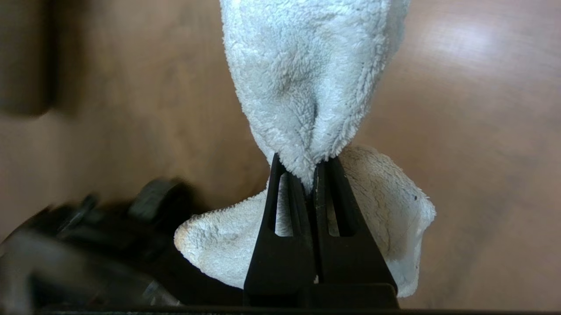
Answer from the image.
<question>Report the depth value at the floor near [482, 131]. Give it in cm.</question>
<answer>about 40.0 centimeters</answer>
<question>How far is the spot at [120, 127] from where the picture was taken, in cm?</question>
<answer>about 60.6 centimeters</answer>
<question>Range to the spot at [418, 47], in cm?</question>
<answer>about 37.8 centimeters</answer>
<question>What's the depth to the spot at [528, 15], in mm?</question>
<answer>about 325 millimeters</answer>
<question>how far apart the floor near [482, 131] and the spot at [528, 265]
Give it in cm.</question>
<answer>about 27.8 centimeters</answer>
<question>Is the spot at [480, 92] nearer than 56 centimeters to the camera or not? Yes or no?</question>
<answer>yes</answer>
